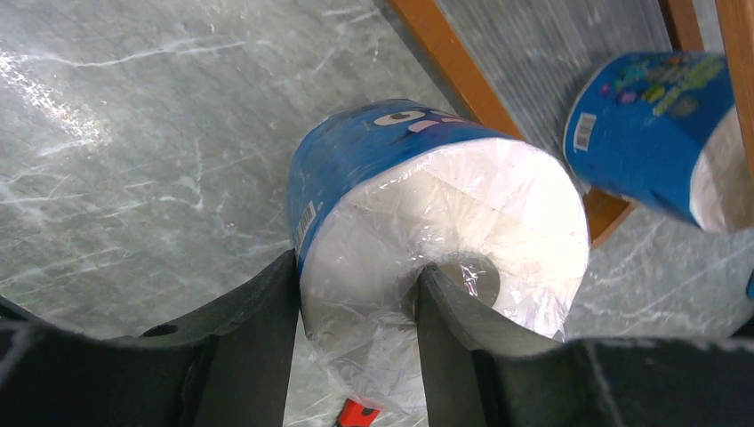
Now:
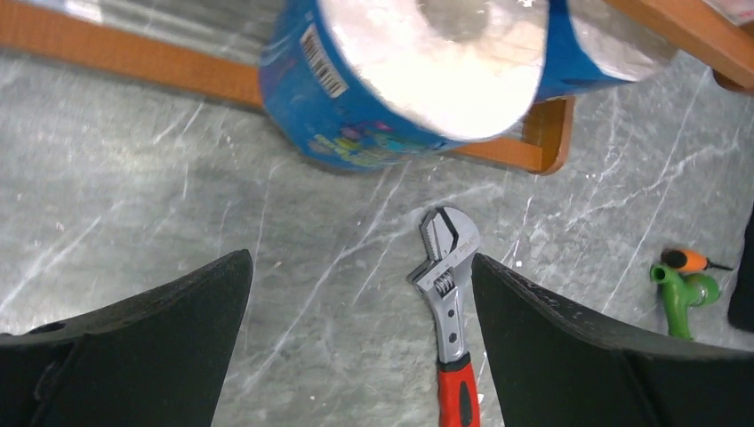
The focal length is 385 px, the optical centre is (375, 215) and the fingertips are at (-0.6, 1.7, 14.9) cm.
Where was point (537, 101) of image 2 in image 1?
[610, 190]
